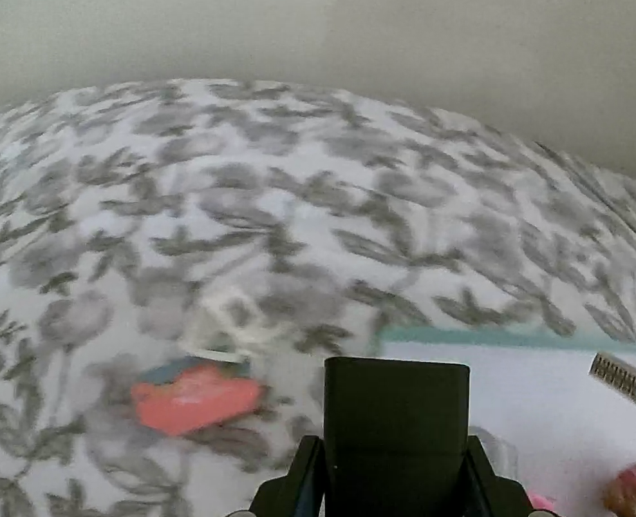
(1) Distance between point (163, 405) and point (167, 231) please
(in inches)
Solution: 5.7 in.
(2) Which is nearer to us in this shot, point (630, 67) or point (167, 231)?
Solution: Point (167, 231).
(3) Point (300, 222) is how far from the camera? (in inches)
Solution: 11.8 in.
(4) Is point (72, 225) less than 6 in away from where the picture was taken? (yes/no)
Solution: No.
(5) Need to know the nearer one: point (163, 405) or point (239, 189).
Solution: Point (163, 405).
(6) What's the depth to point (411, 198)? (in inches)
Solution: 12.8 in.
